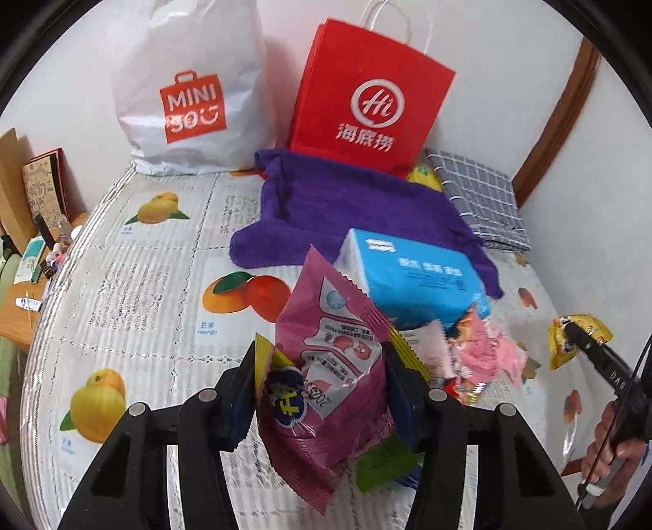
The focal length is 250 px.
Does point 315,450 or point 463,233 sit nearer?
point 315,450

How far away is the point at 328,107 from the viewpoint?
0.31 m

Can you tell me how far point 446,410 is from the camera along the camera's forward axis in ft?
0.21

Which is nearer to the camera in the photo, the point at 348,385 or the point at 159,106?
the point at 348,385

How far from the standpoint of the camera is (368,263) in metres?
0.20

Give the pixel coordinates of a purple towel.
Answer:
[346,208]

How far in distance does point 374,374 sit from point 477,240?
37.4 cm

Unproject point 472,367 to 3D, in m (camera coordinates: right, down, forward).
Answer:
(0.137, 0.076, 0.187)

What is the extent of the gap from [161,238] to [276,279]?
14.1cm

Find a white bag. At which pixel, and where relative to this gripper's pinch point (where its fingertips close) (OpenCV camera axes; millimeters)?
(192, 90), offset (-165, -283, 87)

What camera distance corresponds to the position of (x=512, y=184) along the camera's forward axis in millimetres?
574

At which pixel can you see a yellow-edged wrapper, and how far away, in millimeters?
(271, 359), 90 millimeters

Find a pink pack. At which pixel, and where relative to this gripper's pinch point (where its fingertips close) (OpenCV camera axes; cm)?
[326, 379], offset (0.2, 0.0, -4.6)

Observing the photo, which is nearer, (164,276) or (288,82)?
(164,276)

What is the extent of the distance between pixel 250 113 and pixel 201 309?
0.864 feet

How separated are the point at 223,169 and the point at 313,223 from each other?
0.18m

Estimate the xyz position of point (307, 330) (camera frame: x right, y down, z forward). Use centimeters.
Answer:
(-0.6, 2.0, 10.5)

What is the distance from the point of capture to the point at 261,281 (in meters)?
0.23

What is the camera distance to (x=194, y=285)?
0.21 m

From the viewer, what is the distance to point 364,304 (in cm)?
11.5

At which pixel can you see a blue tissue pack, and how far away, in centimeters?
(412,281), 20.3 centimeters

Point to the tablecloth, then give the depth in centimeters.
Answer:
[134,310], 17.7 centimeters

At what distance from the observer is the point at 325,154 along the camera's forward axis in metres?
0.38
